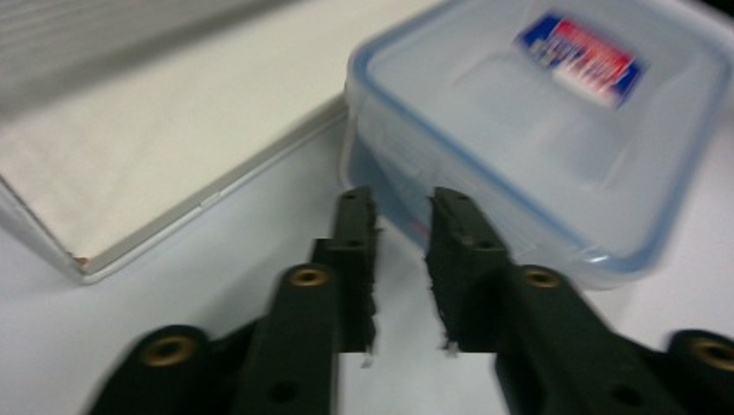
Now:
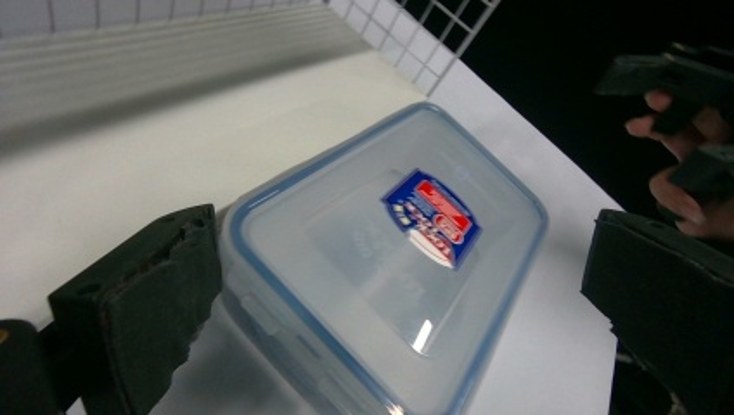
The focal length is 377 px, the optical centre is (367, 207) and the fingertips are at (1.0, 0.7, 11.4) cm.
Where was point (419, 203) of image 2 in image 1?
[560, 43]
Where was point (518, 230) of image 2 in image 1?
[697, 70]
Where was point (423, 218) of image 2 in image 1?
[567, 57]
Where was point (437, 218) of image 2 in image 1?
[586, 57]
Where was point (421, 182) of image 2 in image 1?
[559, 23]
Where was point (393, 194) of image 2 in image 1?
[526, 37]
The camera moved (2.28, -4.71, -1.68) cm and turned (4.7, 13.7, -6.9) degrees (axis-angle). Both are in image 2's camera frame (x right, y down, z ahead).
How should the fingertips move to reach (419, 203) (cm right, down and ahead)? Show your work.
Match in image 1: (560, 43)
Lens distortion: small
Corrected for the turn = (560, 43) rotated by (-4.7, -13.7, 6.9) degrees = (467, 107)
Parallax in y = 107 - 203 = -96 px
Pixels from centre = 107 - 207 = -100 px
Depth = (focal length * move down - pixels from centre * move ahead) / parallax = (377 * (-4.71) - (-100) * (-1.68)) / (-96) = (-1775.67 - 168) / (-96) = -1943.67 / (-96) = 20.2 cm
Right of the camera = (x - centre x) * depth / focal length = (419 - 367) * 20.2 / 377 = 2.8 cm
Down from the camera = (y - centre y) * depth / focal length = (203 - 207) * 20.2 / 377 = -0.2 cm
From the fingertips = (right, down, depth) - fingertips = (2.8, -0.2, 20.2) - (1.0, 0.7, 11.4) = (1.8, -0.9, 8.8) cm
Would closing now pinch that exact spot? no
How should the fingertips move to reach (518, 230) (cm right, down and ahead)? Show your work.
Match in image 1: (697, 70)
Lens distortion: small
Corrected for the turn = (697, 70) rotated by (-4.7, -13.7, 6.9) degrees = (568, 151)
Parallax in y = 151 - 230 = -79 px
Pixels from centre = 151 - 207 = -56 px
Depth = (focal length * move down - pixels from centre * move ahead) / parallax = (377 * (-4.71) - (-56) * (-1.68)) / (-79) = (-1775.67 - 94.08) / (-79) = -1869.75 / (-79) = 23.7 cm
Right of the camera = (x - centre x) * depth / focal length = (518 - 367) * 23.7 / 377 = 9.5 cm
Down from the camera = (y - centre y) * depth / focal length = (230 - 207) * 23.7 / 377 = 1.4 cm
From the fingertips = (right, down, depth) - fingertips = (9.5, 1.4, 23.7) - (1.0, 0.7, 11.4) = (8.5, 0.7, 12.3) cm
Would closing now pinch that exact spot? no
